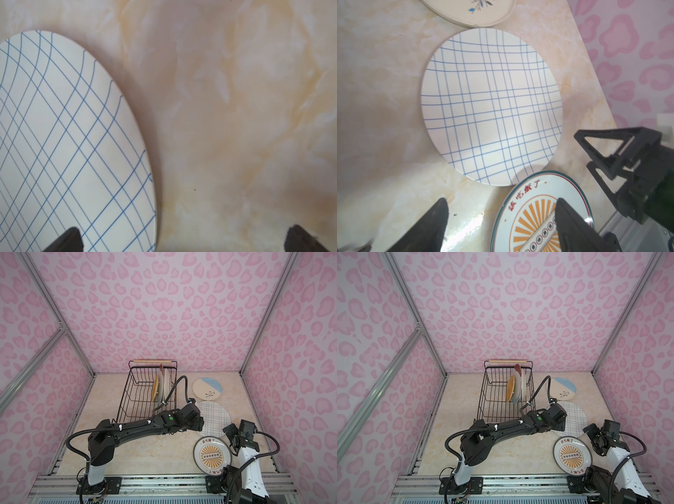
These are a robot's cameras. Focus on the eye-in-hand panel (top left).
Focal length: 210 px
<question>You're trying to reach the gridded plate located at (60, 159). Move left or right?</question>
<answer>Left, that's it.</answer>
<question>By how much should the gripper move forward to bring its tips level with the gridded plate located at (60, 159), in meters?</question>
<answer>Approx. 0.088 meters.</answer>
